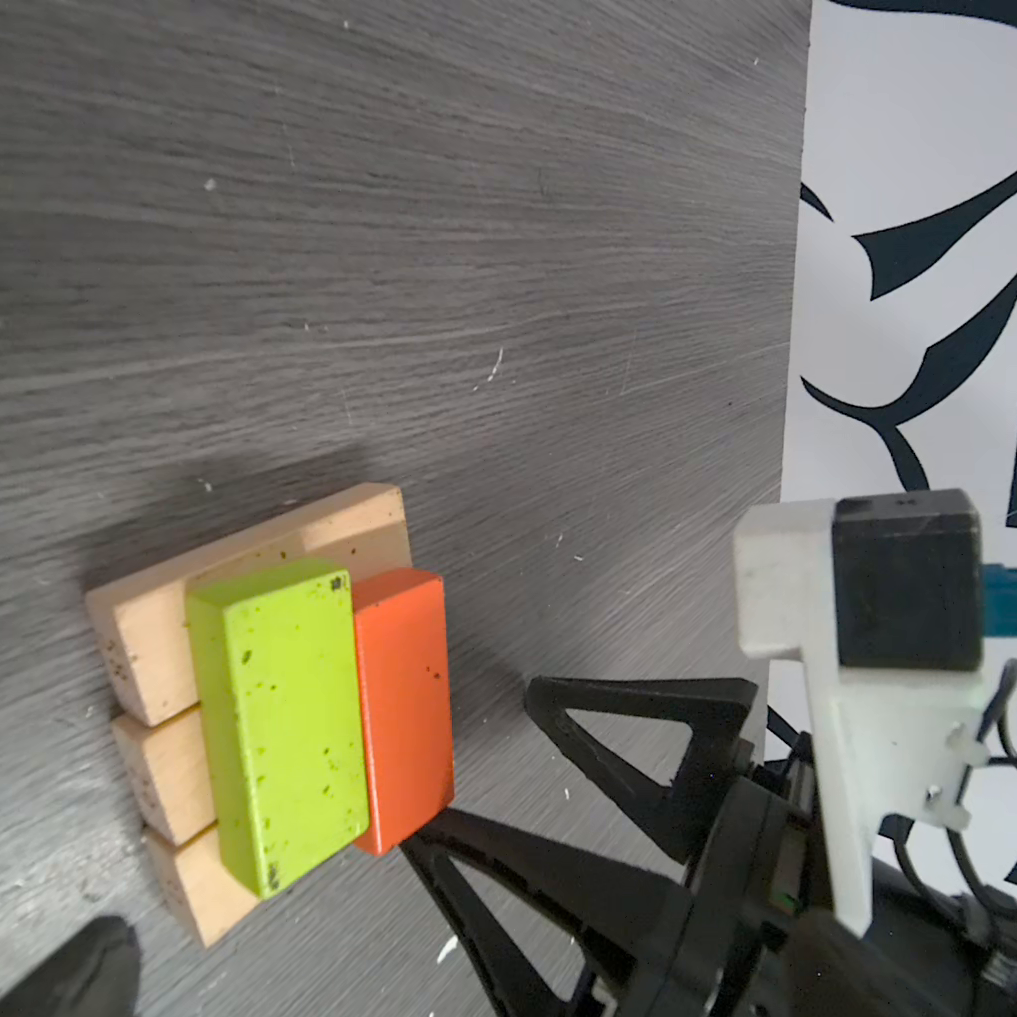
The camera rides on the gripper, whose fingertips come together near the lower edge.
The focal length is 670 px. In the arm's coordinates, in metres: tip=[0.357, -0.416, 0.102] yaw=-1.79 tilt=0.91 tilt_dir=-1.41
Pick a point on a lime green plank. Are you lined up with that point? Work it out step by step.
Lime green plank: at (273, 627)
Spot straight below the gripper: (209, 814)
Gap right in the image ≈ 0.009 m
Gap up in the image ≈ 0.036 m
Image right, in the arm's axes = (cos(yaw), sin(yaw)) = (cos(-1.79), sin(-1.79)) = (-0.217, -0.976)
Image up, in the arm's axes = (-sin(yaw), cos(yaw)) = (0.976, -0.217)
Move = gap right × image right + gap up × image up = 0.009 × (-0.217, -0.976) + 0.036 × (0.976, -0.217) = (0.033, -0.017) m
Target = tip + move = (0.357, -0.416) + (0.033, -0.017) = (0.390, -0.433) m
Distance to move = √(0.033² + (-0.017)²) = 0.037 m
Lined up (within 0.02 m)? 0.037 ≥ 0.02, so no
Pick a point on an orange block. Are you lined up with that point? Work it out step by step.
Orange block: at (400, 597)
Spot straight below the gripper: (209, 814)
Gap right in the image ≈ 0.045 m
Gap up in the image ≈ 0.036 m
Image right, in the arm's axes = (cos(yaw), sin(yaw)) = (cos(-1.79), sin(-1.79)) = (-0.217, -0.976)
Image up, in the arm's axes = (-sin(yaw), cos(yaw)) = (0.976, -0.217)
Move = gap right × image right + gap up × image up = 0.045 × (-0.217, -0.976) + 0.036 × (0.976, -0.217) = (0.025, -0.052) m
Target = tip + move = (0.357, -0.416) + (0.025, -0.052) = (0.382, -0.468) m
Distance to move = √(0.025² + (-0.052)²) = 0.058 m
Lined up (within 0.02 m)? 0.058 ≥ 0.02, so no
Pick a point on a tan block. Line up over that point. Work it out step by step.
Tan block: at (353, 531)
Spot straight below the gripper: (209, 814)
Gap right in the image ≈ 0.043 m
Gap up in the image ≈ 0.049 m
Image right, in the arm's axes = (cos(yaw), sin(yaw)) = (cos(-1.79), sin(-1.79)) = (-0.217, -0.976)
Image up, in the arm's axes = (-sin(yaw), cos(yaw)) = (0.976, -0.217)
Move = gap right × image right + gap up × image up = 0.043 × (-0.217, -0.976) + 0.049 × (0.976, -0.217) = (0.038, -0.053) m
Target = tip + move = (0.357, -0.416) + (0.038, -0.053) = (0.395, -0.469) m
Distance to move = √(0.038² + (-0.053)²) = 0.065 m
Lined up before the move (within 0.02 m)? 0.065 ≥ 0.02, so no
